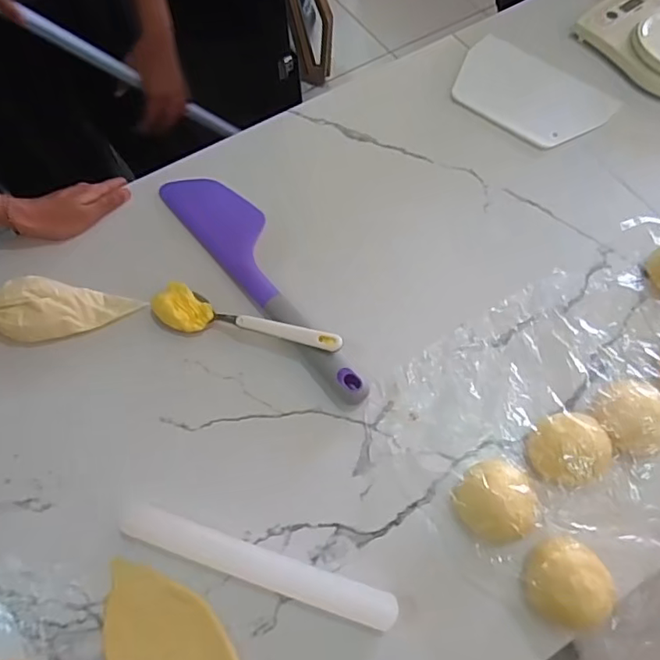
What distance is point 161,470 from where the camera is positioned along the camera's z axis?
483 mm

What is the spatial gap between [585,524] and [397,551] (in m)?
0.146

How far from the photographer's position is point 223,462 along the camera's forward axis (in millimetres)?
488

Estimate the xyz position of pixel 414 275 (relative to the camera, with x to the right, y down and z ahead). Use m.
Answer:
(0.085, -0.055, 0.559)

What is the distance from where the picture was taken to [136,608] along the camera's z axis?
1.414 ft

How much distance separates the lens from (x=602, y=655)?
3.698ft

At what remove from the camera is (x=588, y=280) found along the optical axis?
554 millimetres

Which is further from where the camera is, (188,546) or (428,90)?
(428,90)

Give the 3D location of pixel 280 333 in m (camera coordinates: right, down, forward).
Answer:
(-0.047, 0.003, 0.526)

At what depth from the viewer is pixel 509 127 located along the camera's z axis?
2.123 ft

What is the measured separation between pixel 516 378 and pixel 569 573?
0.165 m

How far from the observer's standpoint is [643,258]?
552mm

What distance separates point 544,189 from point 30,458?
1.889 ft

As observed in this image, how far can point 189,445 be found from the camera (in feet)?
1.619

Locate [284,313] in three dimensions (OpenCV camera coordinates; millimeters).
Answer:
(-44, -16, 543)

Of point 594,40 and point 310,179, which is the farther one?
point 594,40

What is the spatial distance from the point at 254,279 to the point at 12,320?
22.9 cm

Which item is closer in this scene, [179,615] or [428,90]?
[179,615]

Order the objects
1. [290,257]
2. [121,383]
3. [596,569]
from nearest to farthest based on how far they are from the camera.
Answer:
[596,569], [121,383], [290,257]

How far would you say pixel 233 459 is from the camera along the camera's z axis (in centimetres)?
49.0

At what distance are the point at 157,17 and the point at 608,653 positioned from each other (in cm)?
143.2

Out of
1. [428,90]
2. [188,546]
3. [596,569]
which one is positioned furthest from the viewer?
[428,90]

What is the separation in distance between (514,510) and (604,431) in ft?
0.339
